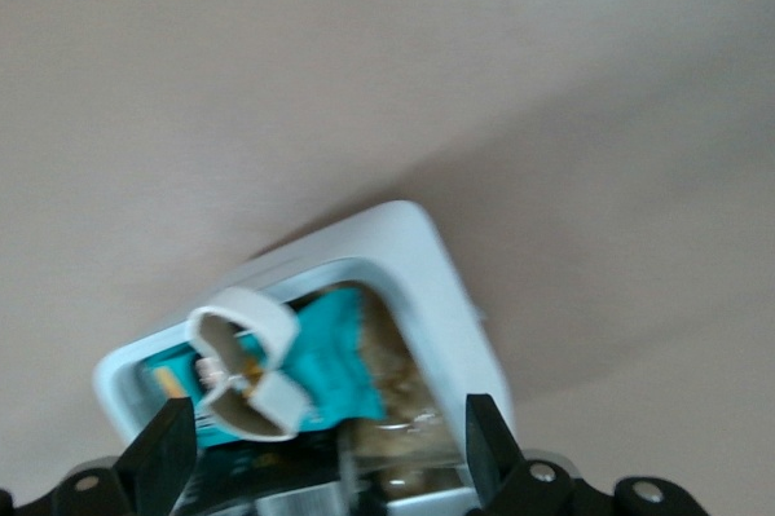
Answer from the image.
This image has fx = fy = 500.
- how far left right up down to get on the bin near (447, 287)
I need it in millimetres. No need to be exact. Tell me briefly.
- Adjust 53 millimeters to the right and 19 millimeters up.
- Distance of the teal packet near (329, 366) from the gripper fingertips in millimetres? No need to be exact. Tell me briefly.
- Around 42 millimeters to the teal packet near (329, 366).
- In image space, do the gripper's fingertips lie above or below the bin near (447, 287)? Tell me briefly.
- In the photo, the gripper's fingertips are below the bin near (447, 287).
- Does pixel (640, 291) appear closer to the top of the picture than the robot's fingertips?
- Yes.
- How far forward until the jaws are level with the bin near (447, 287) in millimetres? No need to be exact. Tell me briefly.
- The bin near (447, 287) is 87 millimeters ahead.
